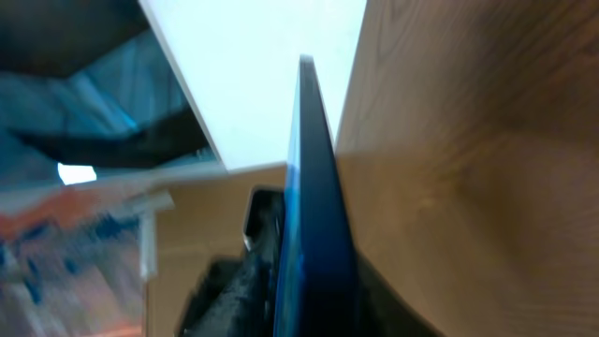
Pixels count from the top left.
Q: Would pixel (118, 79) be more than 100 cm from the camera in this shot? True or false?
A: False
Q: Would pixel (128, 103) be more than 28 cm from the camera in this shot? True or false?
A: True
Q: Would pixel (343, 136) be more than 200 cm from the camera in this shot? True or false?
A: False
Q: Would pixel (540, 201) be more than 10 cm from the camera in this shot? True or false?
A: True
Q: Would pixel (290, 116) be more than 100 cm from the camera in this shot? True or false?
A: False
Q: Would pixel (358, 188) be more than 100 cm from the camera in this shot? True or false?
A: False
